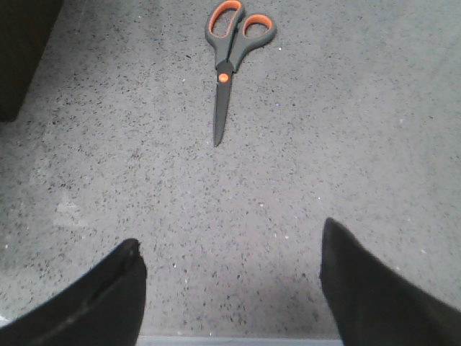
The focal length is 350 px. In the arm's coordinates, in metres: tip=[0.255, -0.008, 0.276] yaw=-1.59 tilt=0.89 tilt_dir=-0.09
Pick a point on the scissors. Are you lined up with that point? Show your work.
Scissors: pixel (231, 46)
Spot straight below the gripper: (219, 324)
Gap right in the image ≈ 0.013 m
Gap up in the image ≈ 0.278 m
Image right, in the arm's axes = (cos(yaw), sin(yaw)) = (cos(-1.59), sin(-1.59)) = (-0.019, -1.000)
Image up, in the arm's axes = (-sin(yaw), cos(yaw)) = (1.000, -0.019)
Move = gap right · image right + gap up · image up = 0.013 · (-0.019, -1.000) + 0.278 · (1.000, -0.019) = (0.278, -0.018) m
New position = tip + move = (0.255, -0.008) + (0.278, -0.018) = (0.533, -0.026) m
Distance to move = √(0.278² + (-0.018)²) = 0.279 m
Lined up (within 0.02 m)? 0.279 ≥ 0.02, so no
